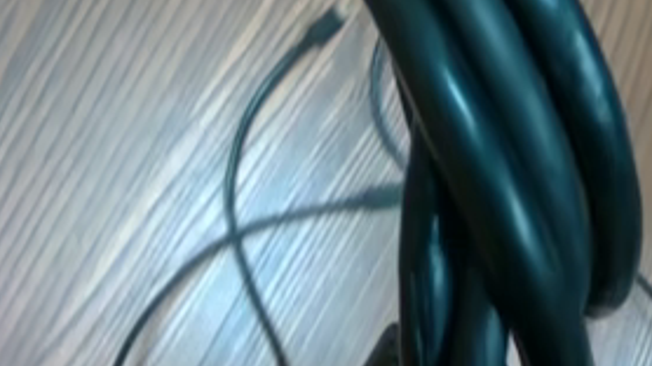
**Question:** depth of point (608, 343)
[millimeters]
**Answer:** ~419 mm

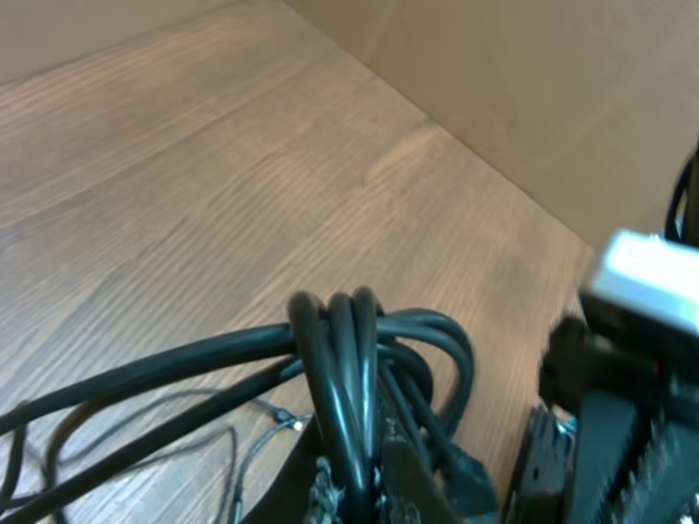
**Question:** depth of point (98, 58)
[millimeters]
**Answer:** ~633 mm

